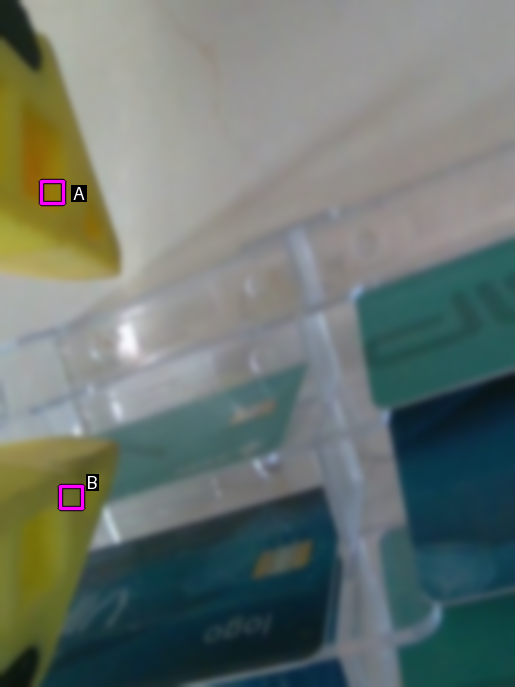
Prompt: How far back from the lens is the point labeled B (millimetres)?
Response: 74

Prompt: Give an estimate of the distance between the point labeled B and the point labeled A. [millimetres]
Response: 42

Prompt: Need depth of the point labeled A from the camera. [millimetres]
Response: 74

